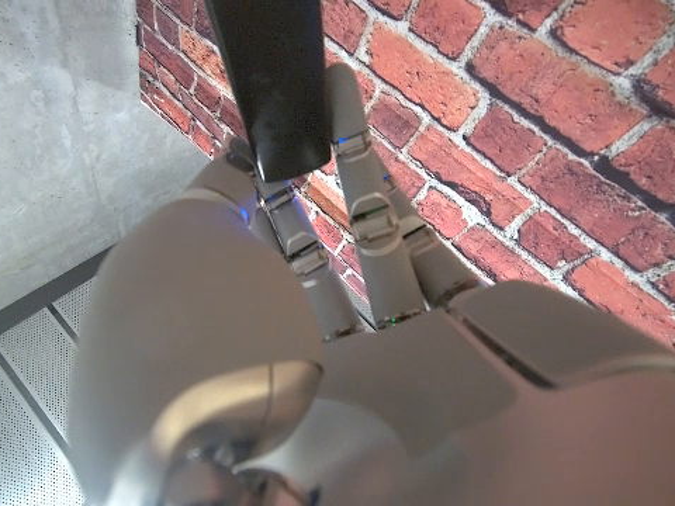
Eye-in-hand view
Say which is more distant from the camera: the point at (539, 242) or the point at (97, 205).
the point at (97, 205)
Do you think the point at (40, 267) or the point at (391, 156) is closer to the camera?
the point at (391, 156)
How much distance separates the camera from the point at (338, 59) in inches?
21.4 inches
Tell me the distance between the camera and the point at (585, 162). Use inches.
18.0 inches
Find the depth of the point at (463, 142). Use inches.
20.2 inches
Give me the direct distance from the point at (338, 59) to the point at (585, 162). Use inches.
14.8 inches
